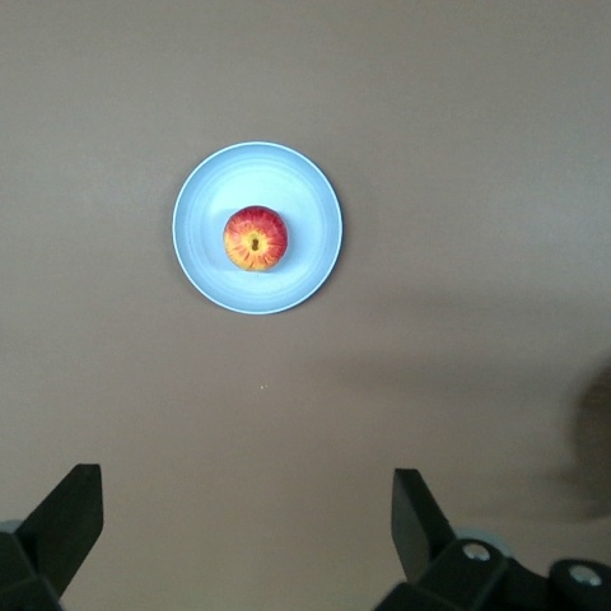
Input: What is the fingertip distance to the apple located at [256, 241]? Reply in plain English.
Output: About 39.8 cm straight-line.
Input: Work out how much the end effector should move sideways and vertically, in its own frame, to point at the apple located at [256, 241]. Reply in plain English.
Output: You'd move 1.5 cm left and 10.5 cm up.
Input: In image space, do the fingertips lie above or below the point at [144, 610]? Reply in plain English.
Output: In the image, the fingertips are above the point at [144, 610].
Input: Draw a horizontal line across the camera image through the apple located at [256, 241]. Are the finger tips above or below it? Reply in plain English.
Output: In the camera image, the finger tips are below the apple located at [256, 241].
